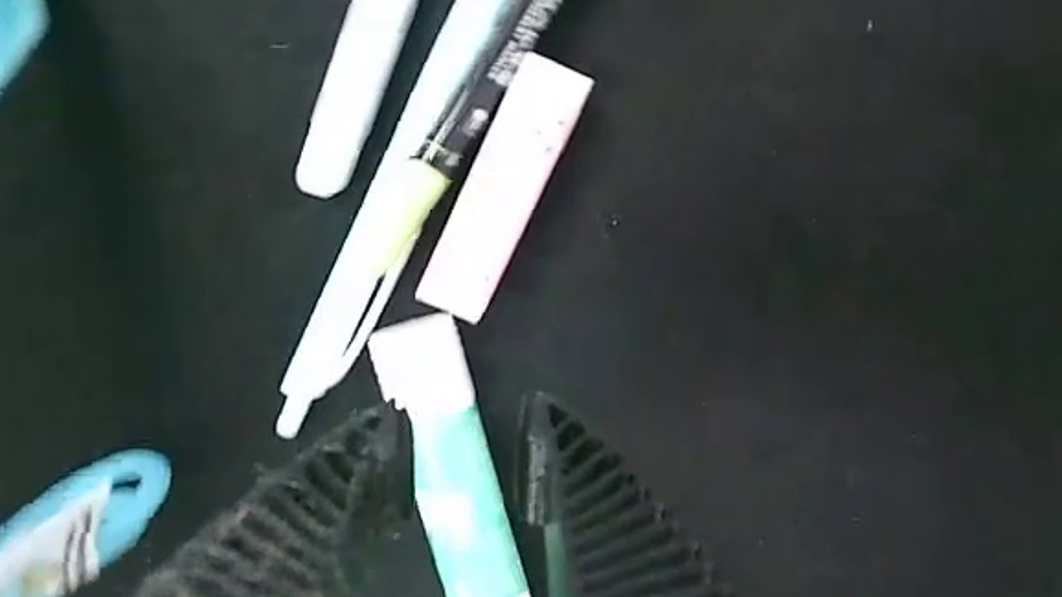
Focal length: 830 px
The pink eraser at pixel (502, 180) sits 0.188 metres from the camera.
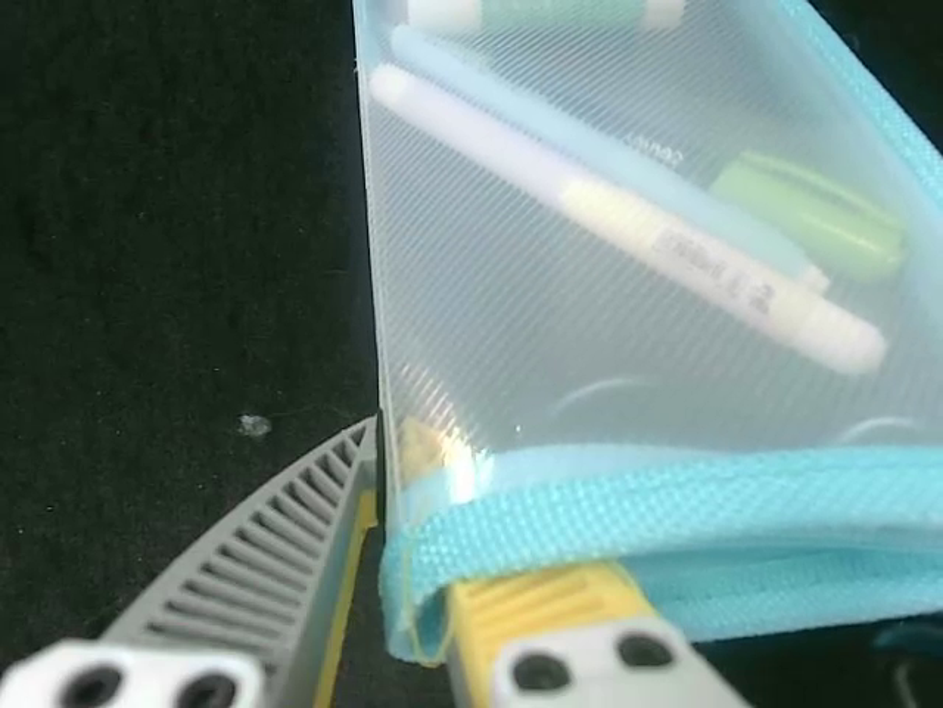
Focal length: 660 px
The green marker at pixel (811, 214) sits 0.184 metres from the camera.
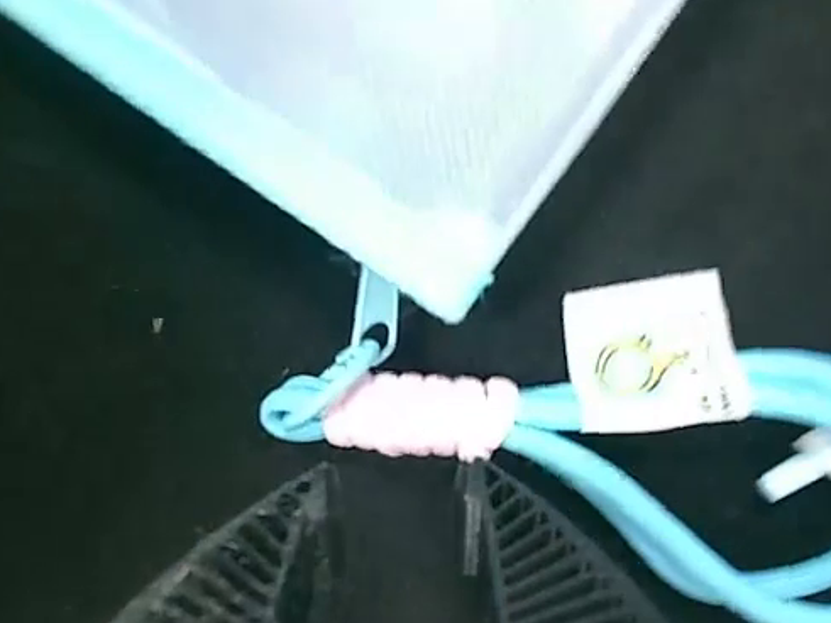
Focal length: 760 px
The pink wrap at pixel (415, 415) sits 0.143 metres from the camera.
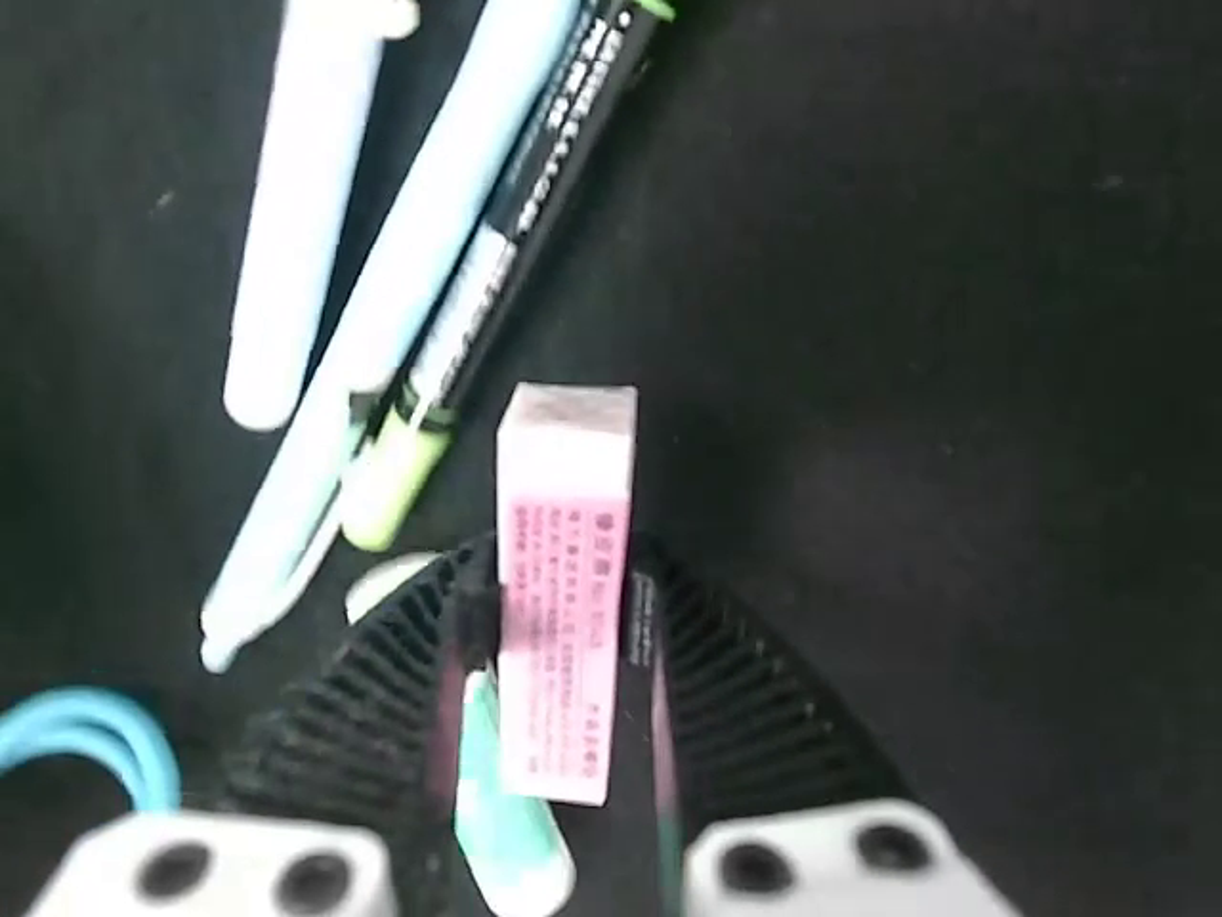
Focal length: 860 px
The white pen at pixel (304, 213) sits 0.128 metres from the camera.
